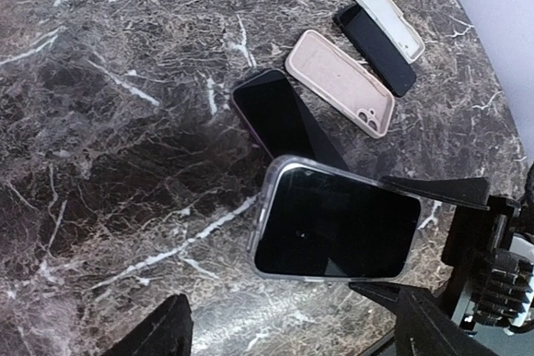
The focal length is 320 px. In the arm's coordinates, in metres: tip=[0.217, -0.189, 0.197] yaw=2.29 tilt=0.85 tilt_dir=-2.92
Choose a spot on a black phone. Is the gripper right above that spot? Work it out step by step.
Black phone: pixel (356, 25)
Spot straight below the gripper: (191, 267)
Gap right in the picture ≈ 0.201 m
Gap up in the picture ≈ 0.309 m
Picture right, in the arm's axes = (cos(yaw), sin(yaw)) = (cos(2.29), sin(2.29)) = (-0.659, 0.752)
Picture up, in the arm's axes = (-sin(yaw), cos(yaw)) = (-0.752, -0.659)
Move = gap right · picture right + gap up · picture up = 0.201 · (-0.659, 0.752) + 0.309 · (-0.752, -0.659) = (-0.365, -0.052) m
New position = tip + move = (0.217, -0.189) + (-0.365, -0.052) = (-0.148, -0.241) m
Length of the move = √((-0.365)² + (-0.052)²) = 0.369 m
Lined up (within 0.02 m)? 0.369 ≥ 0.02, so no
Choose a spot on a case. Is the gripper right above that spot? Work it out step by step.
Case: pixel (318, 64)
Spot straight below the gripper: (191, 267)
Gap right in the picture ≈ 0.134 m
Gap up in the picture ≈ 0.226 m
Picture right, in the arm's axes = (cos(yaw), sin(yaw)) = (cos(2.29), sin(2.29)) = (-0.659, 0.752)
Picture up, in the arm's axes = (-sin(yaw), cos(yaw)) = (-0.752, -0.659)
Move = gap right · picture right + gap up · picture up = 0.134 · (-0.659, 0.752) + 0.226 · (-0.752, -0.659) = (-0.258, -0.048) m
New position = tip + move = (0.217, -0.189) + (-0.258, -0.048) = (-0.041, -0.237) m
Length of the move = √((-0.258)² + (-0.048)²) = 0.262 m
Lined up (within 0.02 m)? 0.262 ≥ 0.02, so no
